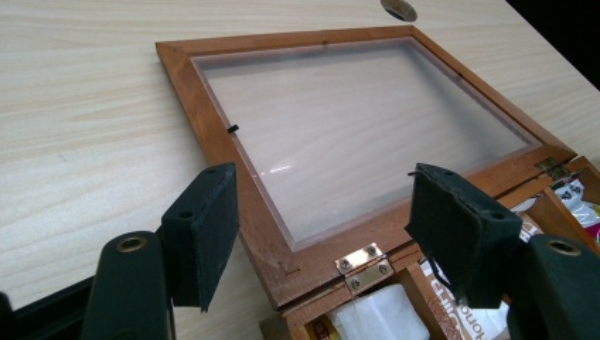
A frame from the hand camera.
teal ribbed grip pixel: Teal ribbed grip not found.
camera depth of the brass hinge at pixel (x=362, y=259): 14.0 cm.
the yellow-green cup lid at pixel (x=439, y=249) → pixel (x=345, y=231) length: Not found.
